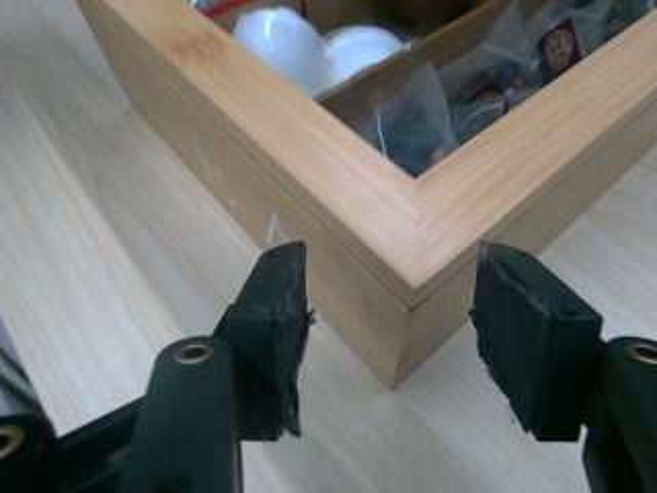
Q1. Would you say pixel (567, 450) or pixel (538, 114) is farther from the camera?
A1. pixel (567, 450)

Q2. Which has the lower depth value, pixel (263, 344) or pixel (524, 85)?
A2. pixel (263, 344)

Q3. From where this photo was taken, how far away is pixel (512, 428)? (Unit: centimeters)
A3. 16.3

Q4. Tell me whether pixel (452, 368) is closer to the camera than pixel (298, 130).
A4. no

